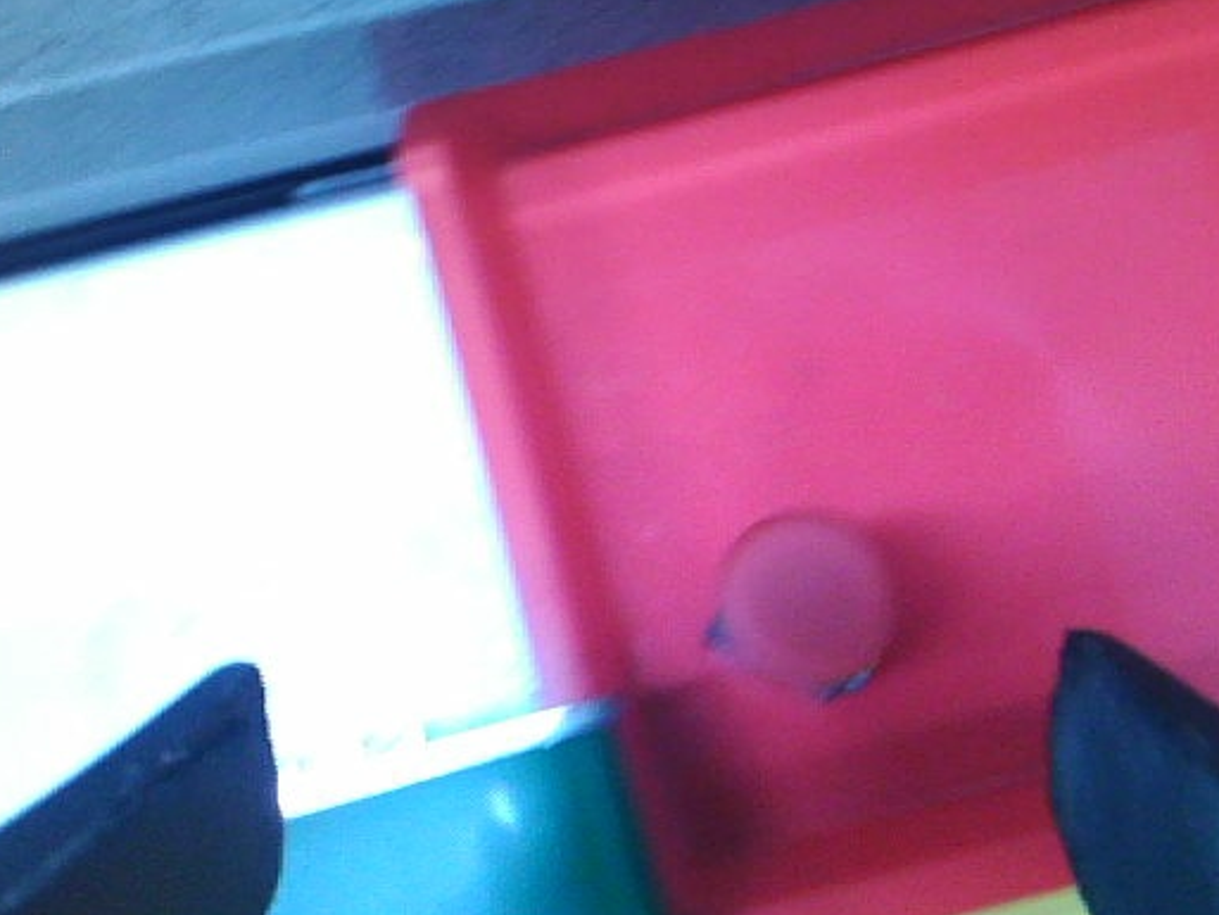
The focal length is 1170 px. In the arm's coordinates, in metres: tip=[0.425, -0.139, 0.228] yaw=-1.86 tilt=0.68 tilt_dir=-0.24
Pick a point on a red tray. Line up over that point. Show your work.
Red tray: pixel (1046, 303)
Going straight down, the gripper lands at: (707, 781)
Error right in the image ≈ 0.105 m
Error up in the image ≈ 0.135 m
Image right, in the arm's axes = (cos(yaw), sin(yaw)) = (cos(-1.86), sin(-1.86)) = (-0.285, -0.958)
Image up, in the arm's axes = (-sin(yaw), cos(yaw)) = (0.958, -0.285)
Move = error right × image right + error up × image up = 0.105 × (-0.285, -0.958) + 0.135 × (0.958, -0.285) = (0.099, -0.139) m
Goal = tip + move = (0.425, -0.139) + (0.099, -0.139) = (0.524, -0.278) m
Length of the move = √(0.099² + (-0.139)²) = 0.171 m
Lined up already (within 0.02 m)? 0.171 ≥ 0.02, so no
